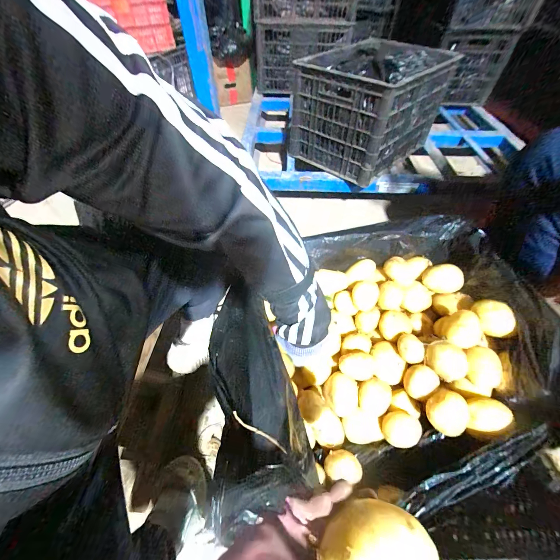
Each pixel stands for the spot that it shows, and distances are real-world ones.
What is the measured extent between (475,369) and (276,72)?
1583 millimetres

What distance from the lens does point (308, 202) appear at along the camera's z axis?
111.5 cm

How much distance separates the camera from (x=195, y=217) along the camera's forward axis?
21.2cm

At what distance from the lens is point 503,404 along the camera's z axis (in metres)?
0.42

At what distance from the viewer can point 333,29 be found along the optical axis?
1.19 meters

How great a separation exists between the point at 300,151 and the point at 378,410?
89.8cm

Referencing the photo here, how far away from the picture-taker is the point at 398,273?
0.55 metres

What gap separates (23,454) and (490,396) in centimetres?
57.2

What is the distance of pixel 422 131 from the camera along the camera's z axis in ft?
3.12

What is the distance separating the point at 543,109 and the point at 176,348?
175.7 centimetres

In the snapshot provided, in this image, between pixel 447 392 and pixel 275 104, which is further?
pixel 275 104

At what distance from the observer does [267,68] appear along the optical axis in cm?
137.7

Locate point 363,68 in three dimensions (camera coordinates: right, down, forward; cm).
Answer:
(24.8, -62.7, 78.2)

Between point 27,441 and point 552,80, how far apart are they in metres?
1.78

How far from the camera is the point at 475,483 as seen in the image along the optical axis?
0.37 m

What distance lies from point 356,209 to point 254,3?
1.13m

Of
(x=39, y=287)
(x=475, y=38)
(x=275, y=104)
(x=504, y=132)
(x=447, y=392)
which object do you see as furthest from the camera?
(x=275, y=104)

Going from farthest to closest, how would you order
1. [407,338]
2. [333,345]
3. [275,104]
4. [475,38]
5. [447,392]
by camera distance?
[275,104], [475,38], [333,345], [407,338], [447,392]

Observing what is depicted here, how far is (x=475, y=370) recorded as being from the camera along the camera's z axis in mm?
440

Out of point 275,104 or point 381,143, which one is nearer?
point 381,143

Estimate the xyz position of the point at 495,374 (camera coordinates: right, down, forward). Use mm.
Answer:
(353, 155, 431)

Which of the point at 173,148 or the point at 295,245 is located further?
the point at 295,245

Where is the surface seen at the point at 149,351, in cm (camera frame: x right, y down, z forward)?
(-23.7, 13.1, 47.9)
